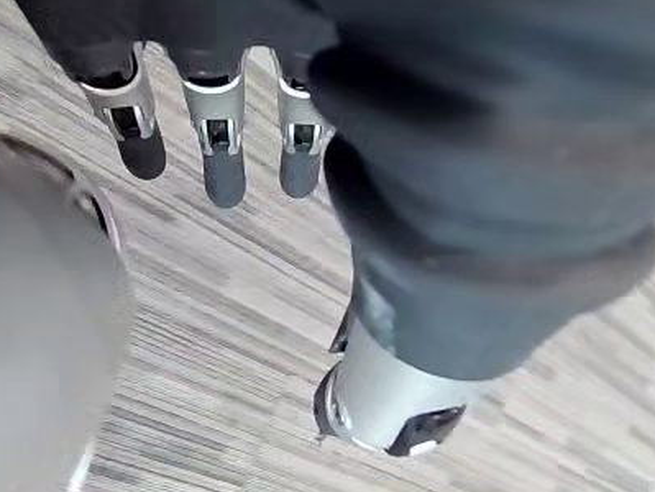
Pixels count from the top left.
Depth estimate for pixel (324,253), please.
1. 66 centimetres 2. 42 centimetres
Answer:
1
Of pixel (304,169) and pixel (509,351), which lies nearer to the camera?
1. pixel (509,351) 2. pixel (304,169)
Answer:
1
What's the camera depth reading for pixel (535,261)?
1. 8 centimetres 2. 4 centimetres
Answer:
1
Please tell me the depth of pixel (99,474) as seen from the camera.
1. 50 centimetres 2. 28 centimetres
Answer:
1
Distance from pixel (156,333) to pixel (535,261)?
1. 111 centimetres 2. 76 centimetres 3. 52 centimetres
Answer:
3
